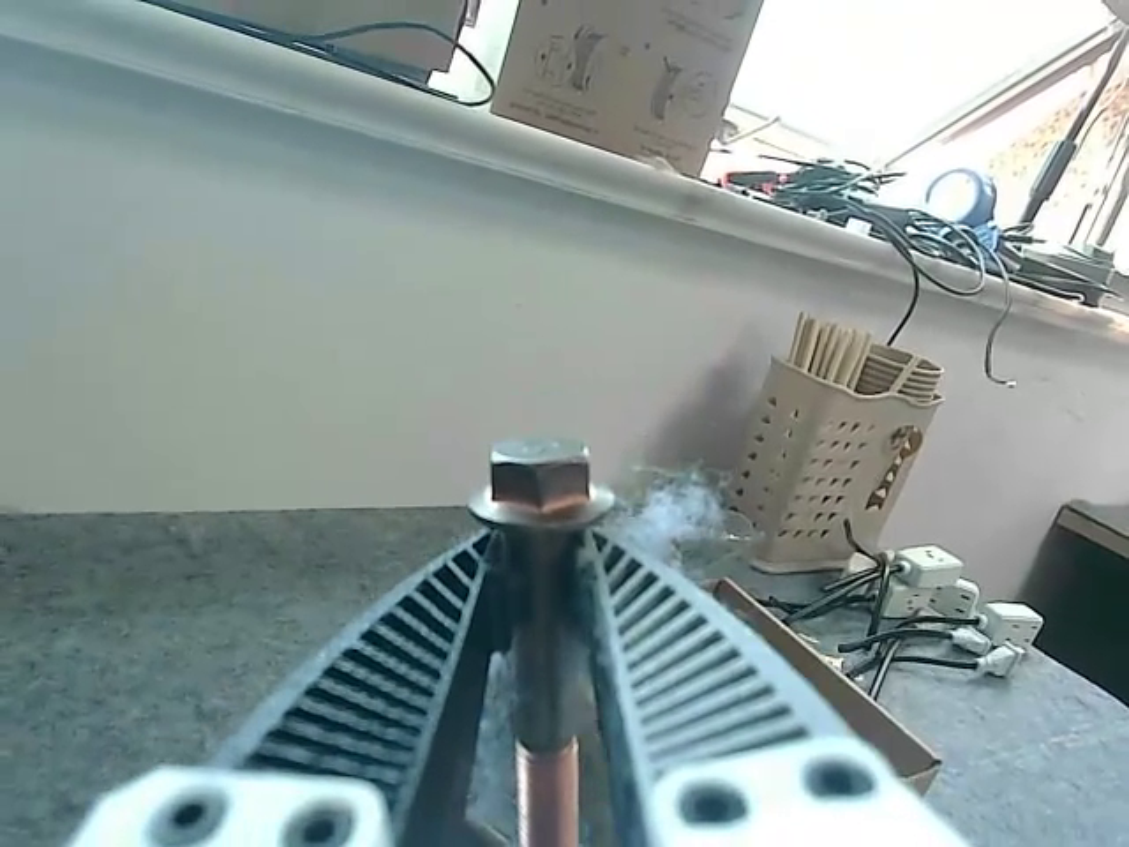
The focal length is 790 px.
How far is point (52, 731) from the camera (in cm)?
30.6
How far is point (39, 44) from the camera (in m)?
0.350
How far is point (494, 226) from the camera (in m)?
0.514
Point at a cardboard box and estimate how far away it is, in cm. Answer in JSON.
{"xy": [914, 763], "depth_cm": 37.2}
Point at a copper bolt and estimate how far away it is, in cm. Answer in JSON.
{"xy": [547, 775], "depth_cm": 12.1}
